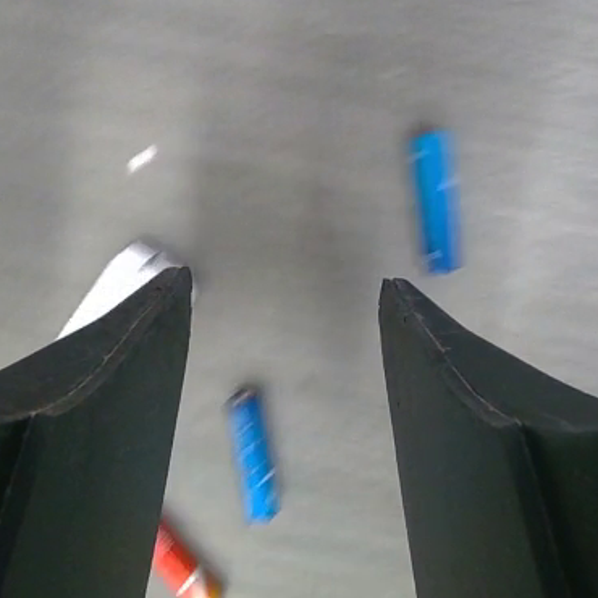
Could you estimate how far the blue battery at column 254, row 461 is from the fingertips of the gripper (cm)? Tell me briefly. About 8.3 cm from the blue battery at column 254, row 461.
Could you tell me how far to the left or right the orange-red battery at column 175, row 563 is from the fingers (cm)? Tell me briefly. My estimate is 3.8 cm left.
